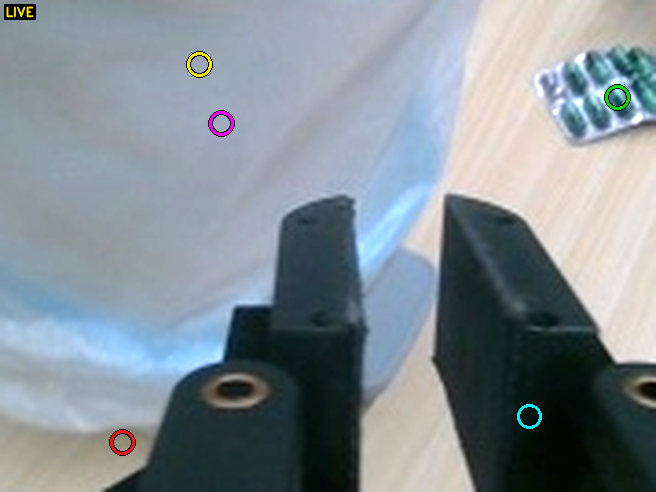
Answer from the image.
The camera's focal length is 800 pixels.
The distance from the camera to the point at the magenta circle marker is 170mm.
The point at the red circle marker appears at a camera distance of 318mm.
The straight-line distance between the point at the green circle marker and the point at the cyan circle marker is 375mm.
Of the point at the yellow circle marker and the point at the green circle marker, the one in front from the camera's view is the point at the yellow circle marker.
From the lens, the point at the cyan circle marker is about 80mm away.
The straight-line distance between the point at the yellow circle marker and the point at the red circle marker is 205mm.
